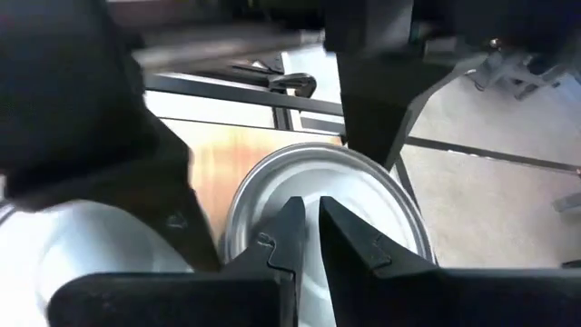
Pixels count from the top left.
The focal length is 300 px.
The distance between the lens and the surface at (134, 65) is 6 cm.
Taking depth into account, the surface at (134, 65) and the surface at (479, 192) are 238 cm apart.
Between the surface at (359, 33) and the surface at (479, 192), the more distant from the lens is the surface at (479, 192).
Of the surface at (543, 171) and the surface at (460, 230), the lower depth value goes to the surface at (460, 230).
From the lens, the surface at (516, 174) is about 229 cm away.
